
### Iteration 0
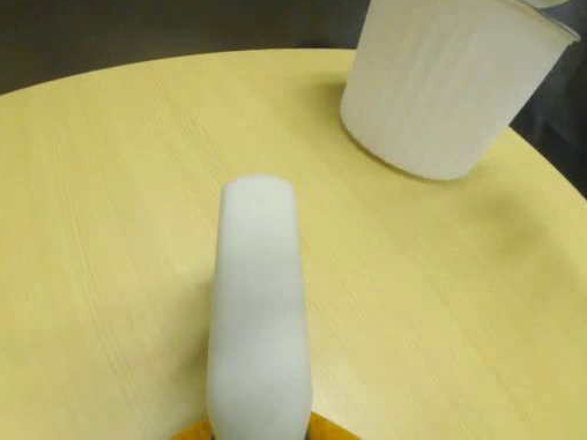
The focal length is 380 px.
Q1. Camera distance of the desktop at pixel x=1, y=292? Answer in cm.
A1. 21.1 cm or so.

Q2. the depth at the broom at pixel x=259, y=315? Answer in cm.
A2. Somewhere near 12.5 cm.

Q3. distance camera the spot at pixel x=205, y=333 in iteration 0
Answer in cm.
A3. 23.3 cm from the camera.


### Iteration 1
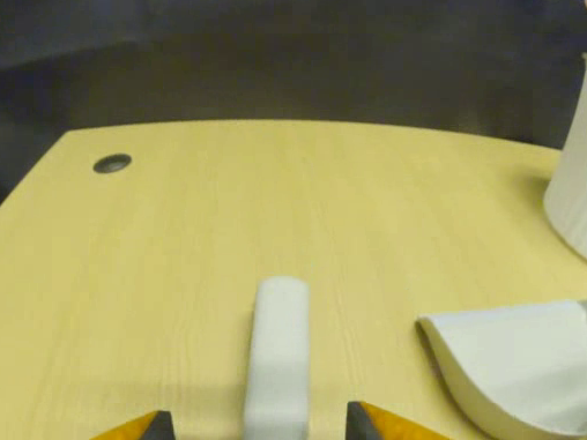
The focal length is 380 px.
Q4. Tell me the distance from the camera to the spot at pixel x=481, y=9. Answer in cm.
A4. Close to 36.6 cm.

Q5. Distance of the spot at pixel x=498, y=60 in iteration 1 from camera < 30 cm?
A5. No.

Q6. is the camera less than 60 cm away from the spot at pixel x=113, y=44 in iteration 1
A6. Yes.

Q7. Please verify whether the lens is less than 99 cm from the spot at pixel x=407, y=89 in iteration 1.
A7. Yes.

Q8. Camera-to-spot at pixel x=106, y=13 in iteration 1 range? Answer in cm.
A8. About 35.3 cm from the camera.

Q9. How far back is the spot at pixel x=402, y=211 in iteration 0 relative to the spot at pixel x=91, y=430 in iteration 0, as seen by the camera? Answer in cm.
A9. Depth difference is 18.3 cm.

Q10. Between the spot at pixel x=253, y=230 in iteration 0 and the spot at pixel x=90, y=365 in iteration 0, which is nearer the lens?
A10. Going with the spot at pixel x=253, y=230 in iteration 0.

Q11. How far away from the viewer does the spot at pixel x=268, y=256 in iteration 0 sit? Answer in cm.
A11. 14.1 cm or so.

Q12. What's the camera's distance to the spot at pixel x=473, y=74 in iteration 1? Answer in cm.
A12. Close to 43.2 cm.

